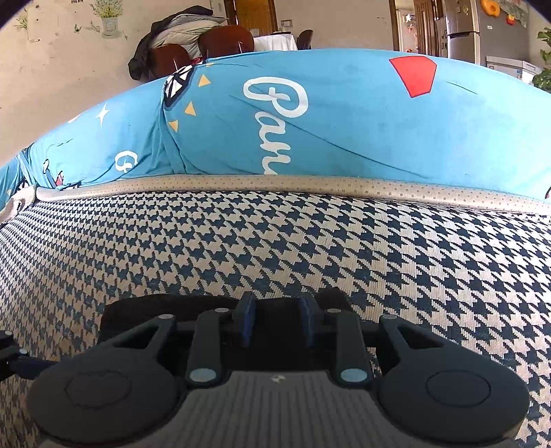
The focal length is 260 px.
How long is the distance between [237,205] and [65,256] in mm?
265

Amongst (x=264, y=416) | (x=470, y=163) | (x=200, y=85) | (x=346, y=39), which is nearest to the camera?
(x=264, y=416)

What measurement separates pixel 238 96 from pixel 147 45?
152.6 cm

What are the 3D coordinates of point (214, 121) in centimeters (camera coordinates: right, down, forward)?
(-8.5, -16.0, 31.5)

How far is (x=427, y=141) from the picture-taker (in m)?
0.246

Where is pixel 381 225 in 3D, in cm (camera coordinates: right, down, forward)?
(9.8, -1.3, 22.7)

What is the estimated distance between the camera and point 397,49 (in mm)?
2694

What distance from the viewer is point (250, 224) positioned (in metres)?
0.255

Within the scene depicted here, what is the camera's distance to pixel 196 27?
108.5 centimetres

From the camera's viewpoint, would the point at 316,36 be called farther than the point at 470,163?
Yes

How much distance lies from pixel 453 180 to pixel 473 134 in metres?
0.067

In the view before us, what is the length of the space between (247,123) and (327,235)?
18.4cm

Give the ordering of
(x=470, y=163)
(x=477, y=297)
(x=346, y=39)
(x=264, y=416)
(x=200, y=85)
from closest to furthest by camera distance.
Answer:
(x=264, y=416), (x=477, y=297), (x=470, y=163), (x=200, y=85), (x=346, y=39)

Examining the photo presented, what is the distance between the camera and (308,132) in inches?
11.37

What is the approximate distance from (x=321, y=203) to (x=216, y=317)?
206mm

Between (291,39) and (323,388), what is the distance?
1.959m

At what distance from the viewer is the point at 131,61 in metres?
1.192

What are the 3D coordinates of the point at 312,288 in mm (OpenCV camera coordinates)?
(26, 36, 188)

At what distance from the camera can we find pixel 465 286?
0.161 meters

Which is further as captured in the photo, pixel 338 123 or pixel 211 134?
pixel 211 134

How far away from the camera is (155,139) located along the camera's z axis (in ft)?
1.143

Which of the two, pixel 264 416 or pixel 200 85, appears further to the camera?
pixel 200 85

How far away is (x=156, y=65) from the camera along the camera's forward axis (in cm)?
124.0
